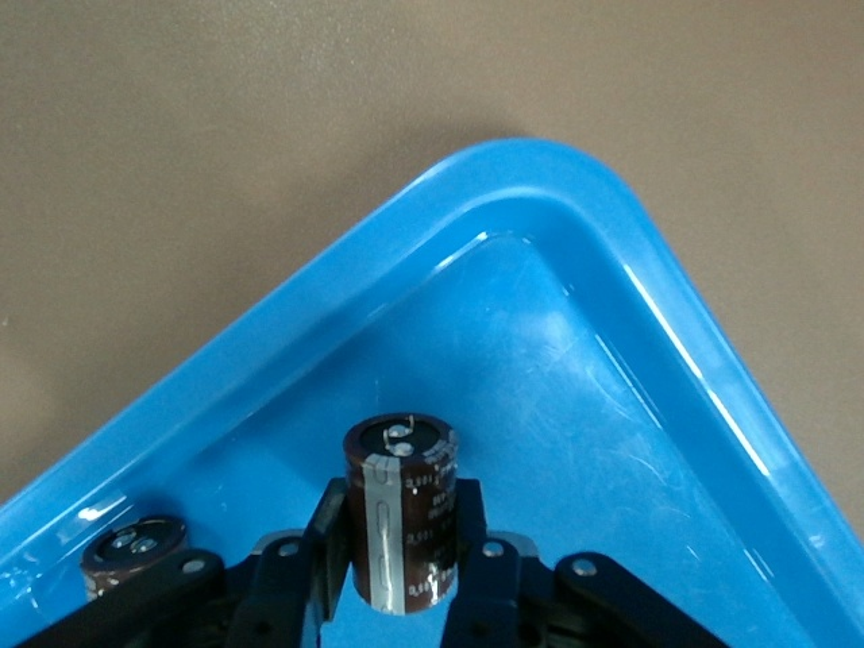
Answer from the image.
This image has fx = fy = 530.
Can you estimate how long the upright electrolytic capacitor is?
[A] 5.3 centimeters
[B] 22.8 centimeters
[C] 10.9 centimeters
A
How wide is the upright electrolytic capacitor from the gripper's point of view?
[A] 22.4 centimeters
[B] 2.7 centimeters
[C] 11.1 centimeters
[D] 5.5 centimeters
B
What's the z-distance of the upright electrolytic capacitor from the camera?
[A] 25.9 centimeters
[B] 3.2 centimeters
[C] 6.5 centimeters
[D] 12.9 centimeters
D
